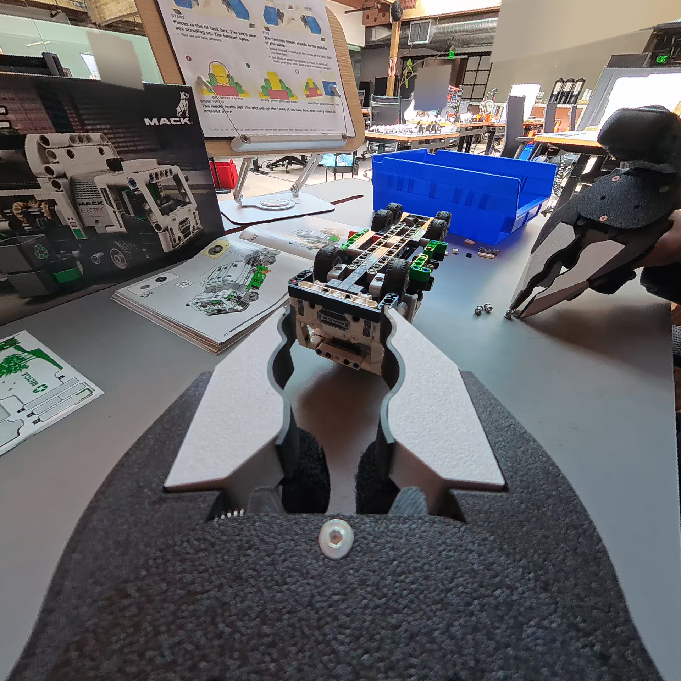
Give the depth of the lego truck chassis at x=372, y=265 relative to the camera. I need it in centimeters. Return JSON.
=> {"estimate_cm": 21.3}
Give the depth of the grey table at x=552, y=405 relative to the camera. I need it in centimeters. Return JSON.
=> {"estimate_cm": 22.7}
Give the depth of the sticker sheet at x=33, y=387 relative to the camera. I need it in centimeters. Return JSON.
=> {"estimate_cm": 22.6}
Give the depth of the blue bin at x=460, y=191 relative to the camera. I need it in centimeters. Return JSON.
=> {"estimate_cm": 47.6}
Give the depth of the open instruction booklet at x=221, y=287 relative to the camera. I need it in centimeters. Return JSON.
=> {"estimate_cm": 34.3}
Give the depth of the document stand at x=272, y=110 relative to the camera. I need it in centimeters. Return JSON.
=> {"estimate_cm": 46.5}
